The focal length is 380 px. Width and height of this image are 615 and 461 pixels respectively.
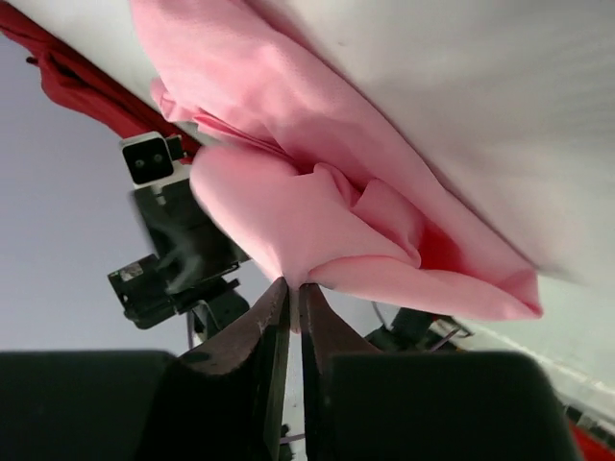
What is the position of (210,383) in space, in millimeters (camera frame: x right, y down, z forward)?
(-12, 18, 46)

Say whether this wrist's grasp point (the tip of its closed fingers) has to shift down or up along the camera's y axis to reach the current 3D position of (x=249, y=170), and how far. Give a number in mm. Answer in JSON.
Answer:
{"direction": "up", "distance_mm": 50}

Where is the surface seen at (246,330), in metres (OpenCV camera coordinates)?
(-0.015, 0.023, 0.090)

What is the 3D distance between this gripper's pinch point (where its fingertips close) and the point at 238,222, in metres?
0.04

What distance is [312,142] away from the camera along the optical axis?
18.1 centimetres

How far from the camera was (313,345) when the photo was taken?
0.08 meters

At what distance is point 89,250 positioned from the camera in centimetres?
70.2

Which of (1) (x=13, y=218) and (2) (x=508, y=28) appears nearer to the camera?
(2) (x=508, y=28)

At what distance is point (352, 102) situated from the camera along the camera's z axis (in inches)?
5.87

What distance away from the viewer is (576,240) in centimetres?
15.6

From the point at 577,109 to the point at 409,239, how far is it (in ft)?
0.32

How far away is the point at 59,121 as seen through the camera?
0.64 meters

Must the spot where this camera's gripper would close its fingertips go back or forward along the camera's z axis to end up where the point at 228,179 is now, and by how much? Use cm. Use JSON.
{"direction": "forward", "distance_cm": 3.9}

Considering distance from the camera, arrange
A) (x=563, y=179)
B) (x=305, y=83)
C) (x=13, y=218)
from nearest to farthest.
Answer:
1. (x=563, y=179)
2. (x=305, y=83)
3. (x=13, y=218)

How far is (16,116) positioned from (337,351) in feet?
2.48

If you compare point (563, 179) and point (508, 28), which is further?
point (563, 179)

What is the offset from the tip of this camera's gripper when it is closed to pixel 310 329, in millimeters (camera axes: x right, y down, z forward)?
(6, 3, -61)

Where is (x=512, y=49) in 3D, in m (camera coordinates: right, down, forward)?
(0.049, -0.044, 0.091)

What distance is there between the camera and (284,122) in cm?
17.6

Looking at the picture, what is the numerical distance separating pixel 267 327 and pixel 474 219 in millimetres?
133

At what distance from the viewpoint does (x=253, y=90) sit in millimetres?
167

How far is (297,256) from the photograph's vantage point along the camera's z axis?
14.7 centimetres

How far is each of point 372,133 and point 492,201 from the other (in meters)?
0.06

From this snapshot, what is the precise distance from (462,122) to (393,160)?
0.04m

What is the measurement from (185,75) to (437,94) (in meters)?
0.12

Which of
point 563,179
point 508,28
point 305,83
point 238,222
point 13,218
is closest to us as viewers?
point 508,28

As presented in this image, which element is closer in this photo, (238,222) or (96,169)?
(238,222)
